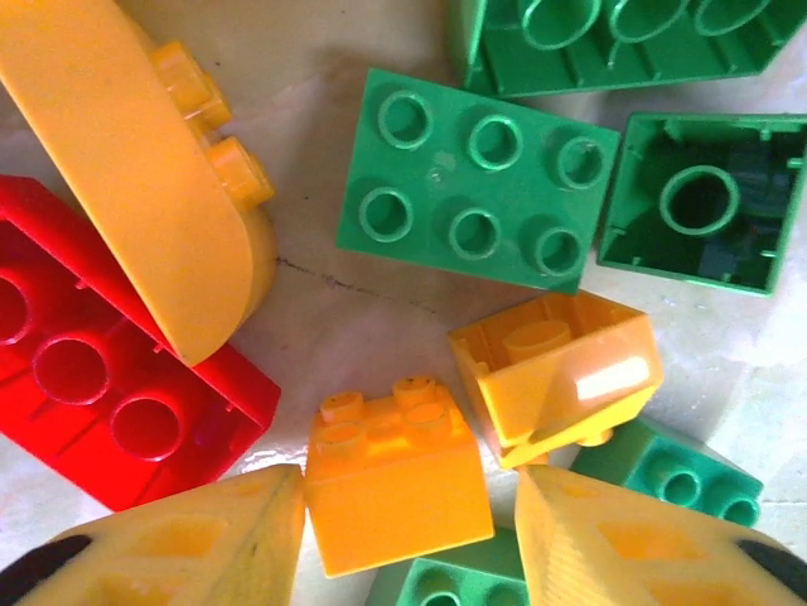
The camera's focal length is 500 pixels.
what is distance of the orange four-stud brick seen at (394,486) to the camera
8.6 centimetres
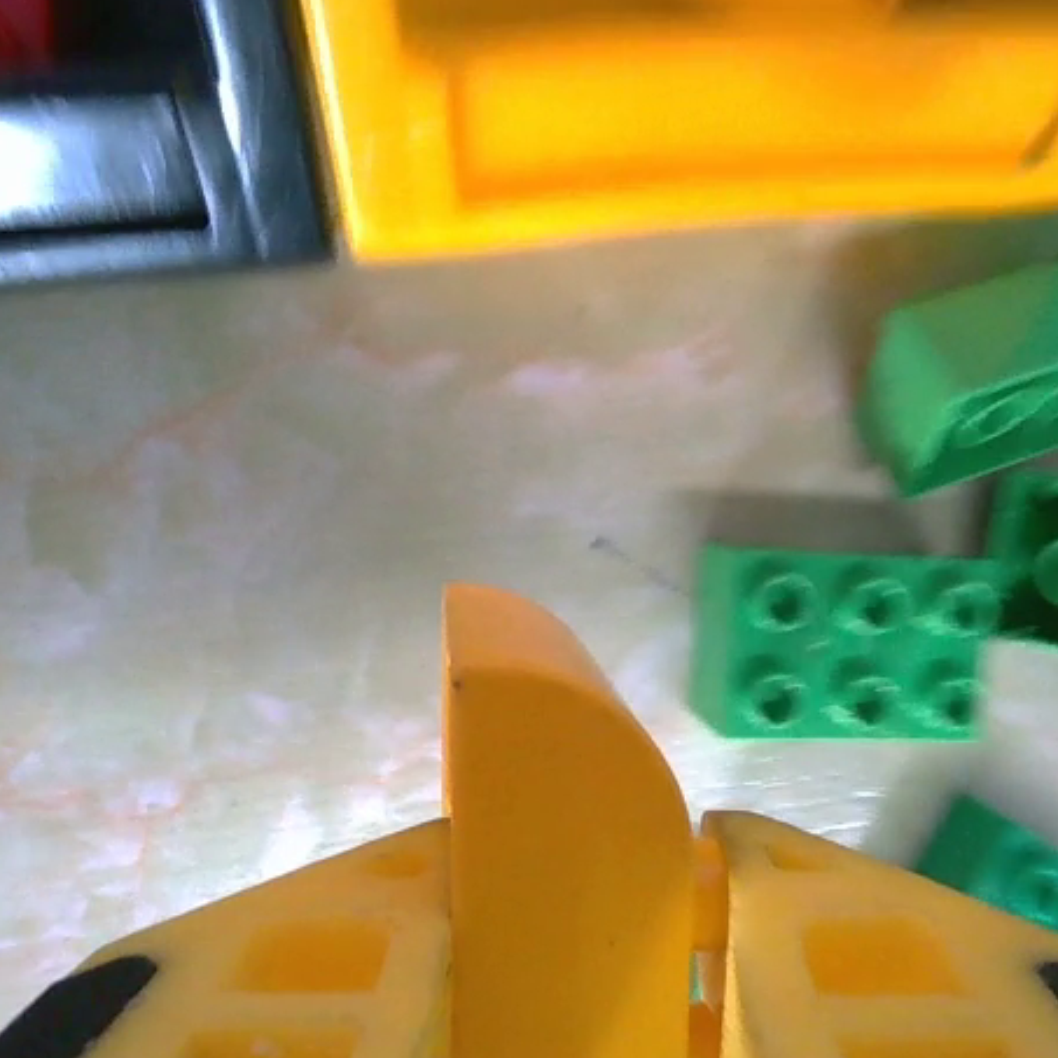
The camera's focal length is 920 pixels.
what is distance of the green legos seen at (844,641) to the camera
15.4 centimetres
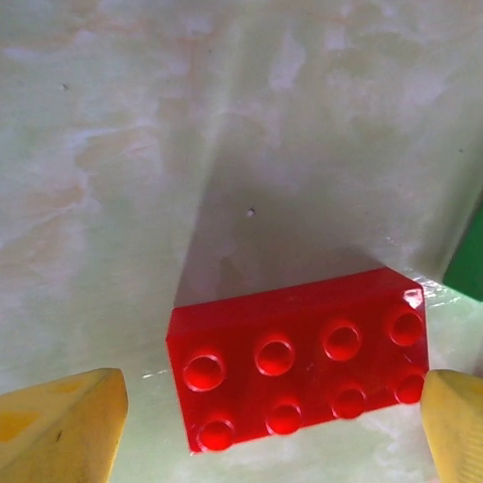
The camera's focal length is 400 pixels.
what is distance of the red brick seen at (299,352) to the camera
9.3 centimetres
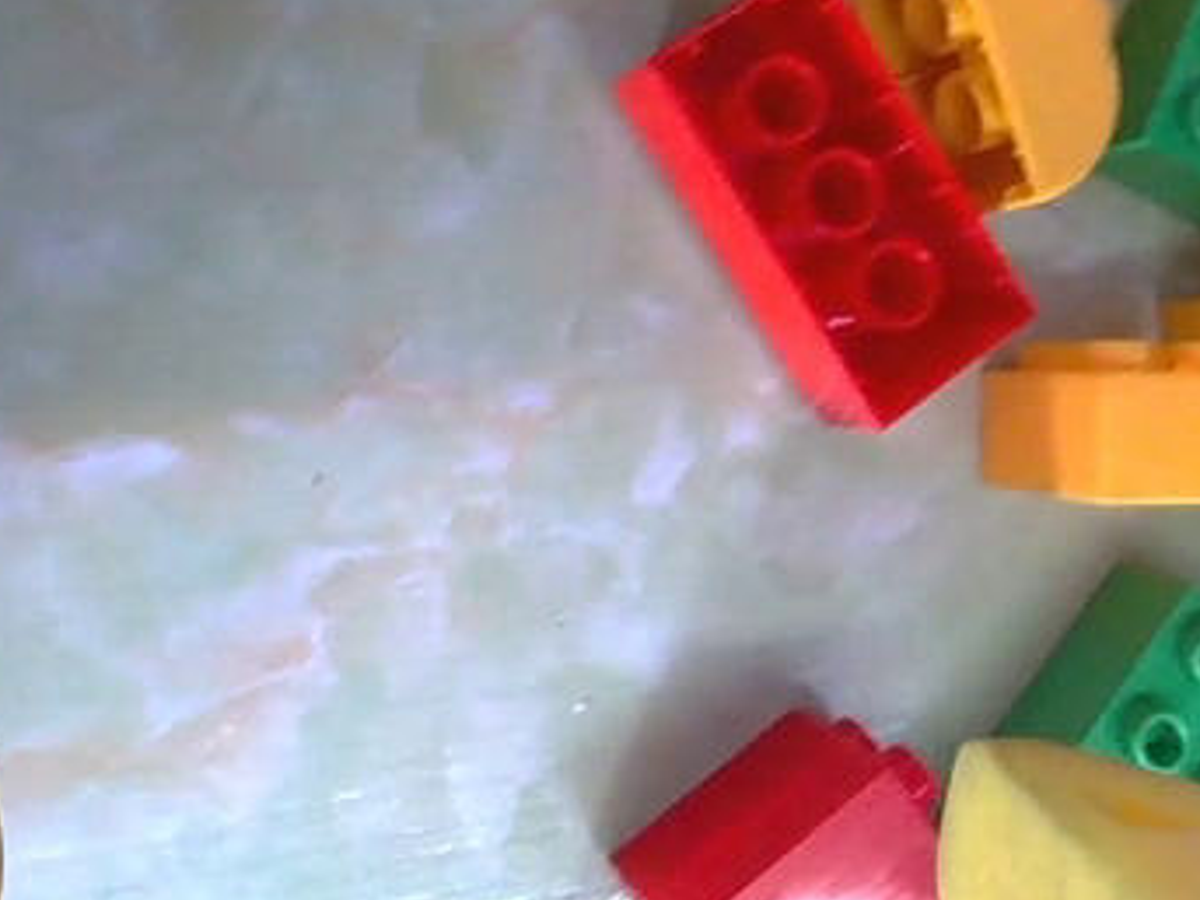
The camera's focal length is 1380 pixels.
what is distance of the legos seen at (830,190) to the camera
20.4 centimetres
